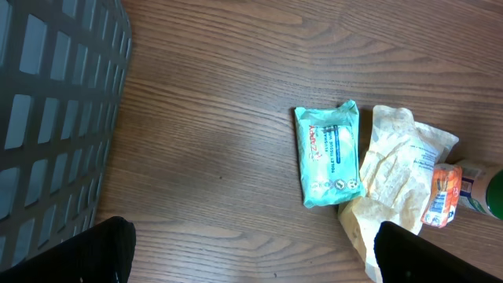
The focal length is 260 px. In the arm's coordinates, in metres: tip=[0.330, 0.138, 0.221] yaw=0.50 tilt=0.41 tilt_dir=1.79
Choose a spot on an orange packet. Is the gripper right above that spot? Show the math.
Orange packet: at (448, 173)
Spot straight below the gripper: (230, 157)
Error right in the picture ≈ 0.263 m
Error up in the picture ≈ -0.016 m
Picture right, in the arm's axes = (cos(yaw), sin(yaw)) = (cos(0.50), sin(0.50)) = (0.878, 0.479)
Picture up, in the arm's axes = (-sin(yaw), cos(yaw)) = (-0.479, 0.878)
Move = error right · picture right + error up · picture up = 0.263 · (0.878, 0.479) + (-0.016) · (-0.479, 0.878) = (0.239, 0.112) m
Target = tip + move = (0.330, 0.138) + (0.239, 0.112) = (0.569, 0.250) m
Distance to move = √(0.239² + 0.112²) = 0.264 m
Lined up (within 0.02 m)? 0.264 ≥ 0.02, so no
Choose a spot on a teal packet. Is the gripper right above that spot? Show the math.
Teal packet: at (327, 126)
Spot straight below the gripper: (230, 157)
Error right in the picture ≈ 0.115 m
Error up in the picture ≈ 0.039 m
Picture right, in the arm's axes = (cos(yaw), sin(yaw)) = (cos(0.50), sin(0.50)) = (0.878, 0.479)
Picture up, in the arm's axes = (-sin(yaw), cos(yaw)) = (-0.479, 0.878)
Move = error right · picture right + error up · picture up = 0.115 · (0.878, 0.479) + 0.039 · (-0.479, 0.878) = (0.082, 0.089) m
Target = tip + move = (0.330, 0.138) + (0.082, 0.089) = (0.412, 0.227) m
Distance to move = √(0.082² + 0.089²) = 0.121 m
Lined up (within 0.02 m)? 0.121 ≥ 0.02, so no
